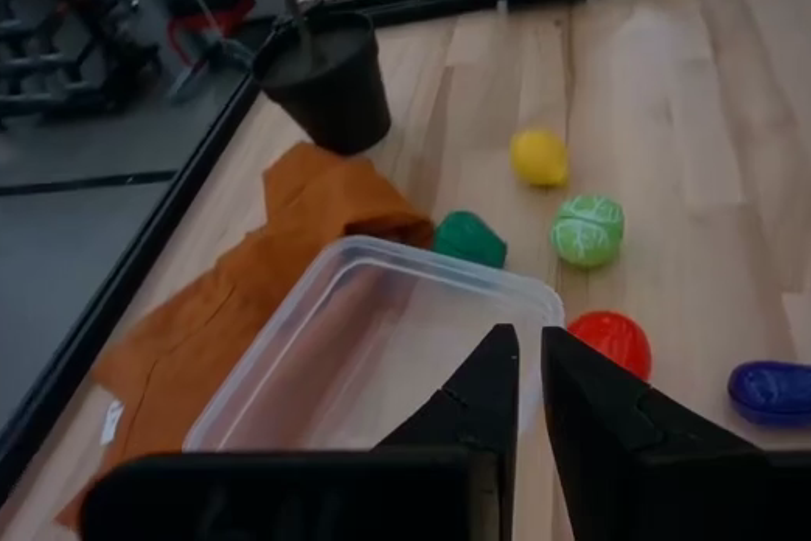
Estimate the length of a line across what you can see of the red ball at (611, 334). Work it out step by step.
True span ≈ 4.3 cm
Endpoints: (583, 315), (649, 359)
Span in pixels = √((649 - 583)² + (359 - 315)²) = 79 px
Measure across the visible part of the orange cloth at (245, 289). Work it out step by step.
True span ≈ 26.2 cm
Endpoints: (116, 395), (382, 178)
Span in pixels = √((382 - 116)² + (395 - 178)²) = 343 px
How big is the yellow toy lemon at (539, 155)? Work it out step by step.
True span ≈ 4.4 cm
Endpoints: (539, 129), (539, 185)
Span in pixels = 185 - 129 = 56 px
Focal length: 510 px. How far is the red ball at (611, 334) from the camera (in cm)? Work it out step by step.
Depth = focal length × true span / span in pixels = 510 × 4.3 / 79 = 27.8 cm
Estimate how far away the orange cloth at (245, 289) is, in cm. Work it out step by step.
Depth = focal length × true span / span in pixels = 510 × 26.2 / 343 = 39.0 cm
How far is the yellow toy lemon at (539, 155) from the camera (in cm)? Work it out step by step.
Depth = focal length × true span / span in pixels = 510 × 4.4 / 56 = 40.1 cm
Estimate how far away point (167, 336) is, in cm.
39.5
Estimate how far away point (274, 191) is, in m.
0.489
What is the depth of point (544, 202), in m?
0.409
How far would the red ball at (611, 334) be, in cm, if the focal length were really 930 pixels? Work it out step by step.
Depth = focal length × true span / span in pixels = 930 × 4.3 / 79 = 50.6 cm
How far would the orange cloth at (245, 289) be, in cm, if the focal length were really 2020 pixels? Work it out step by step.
Depth = focal length × true span / span in pixels = 2020 × 26.2 / 343 = 154.3 cm
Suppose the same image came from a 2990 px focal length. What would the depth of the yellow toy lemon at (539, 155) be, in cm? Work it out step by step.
Depth = focal length × true span / span in pixels = 2990 × 4.4 / 56 = 234.9 cm
